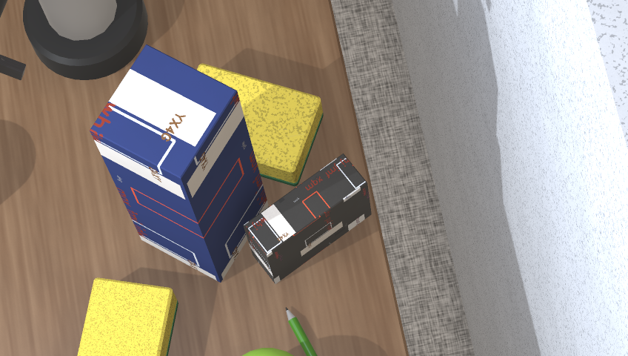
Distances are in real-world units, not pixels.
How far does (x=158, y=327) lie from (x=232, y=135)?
18.3cm

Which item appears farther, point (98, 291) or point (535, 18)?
point (98, 291)

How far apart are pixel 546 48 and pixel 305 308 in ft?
1.32

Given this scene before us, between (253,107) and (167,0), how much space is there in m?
0.14

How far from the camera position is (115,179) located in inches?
52.55

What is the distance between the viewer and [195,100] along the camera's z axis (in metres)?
1.26

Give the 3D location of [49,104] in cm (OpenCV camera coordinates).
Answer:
(-20.9, -5.8, 150.6)

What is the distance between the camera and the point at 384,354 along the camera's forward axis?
141.2cm

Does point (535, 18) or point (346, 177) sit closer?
point (535, 18)

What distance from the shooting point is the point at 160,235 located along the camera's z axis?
1.41m

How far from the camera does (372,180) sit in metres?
2.35

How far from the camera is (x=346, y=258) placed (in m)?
1.44

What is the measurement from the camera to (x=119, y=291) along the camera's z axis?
141.0 cm

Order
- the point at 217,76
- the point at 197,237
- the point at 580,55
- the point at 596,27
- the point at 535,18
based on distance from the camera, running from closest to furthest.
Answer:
the point at 596,27 → the point at 580,55 → the point at 535,18 → the point at 197,237 → the point at 217,76

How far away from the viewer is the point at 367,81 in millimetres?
2395

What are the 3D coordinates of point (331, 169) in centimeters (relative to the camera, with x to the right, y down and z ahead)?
(1.3, -0.6, 139.4)

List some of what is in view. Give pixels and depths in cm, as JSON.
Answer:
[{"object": "box", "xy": [181, 161], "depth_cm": 124.2}]

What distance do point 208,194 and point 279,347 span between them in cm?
16.7
